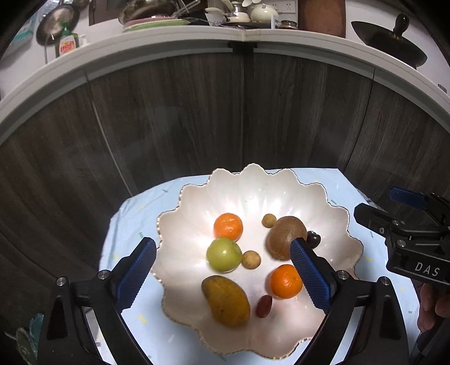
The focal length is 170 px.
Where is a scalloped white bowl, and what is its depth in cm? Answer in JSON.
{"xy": [281, 185], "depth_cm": 28.7}
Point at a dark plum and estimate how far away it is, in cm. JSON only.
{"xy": [313, 239], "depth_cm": 22.9}
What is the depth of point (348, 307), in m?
0.04
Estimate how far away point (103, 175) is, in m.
0.33
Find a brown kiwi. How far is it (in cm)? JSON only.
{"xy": [285, 235], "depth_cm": 21.4}
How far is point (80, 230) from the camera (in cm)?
32.9
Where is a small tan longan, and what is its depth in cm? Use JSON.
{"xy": [251, 259], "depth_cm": 21.7}
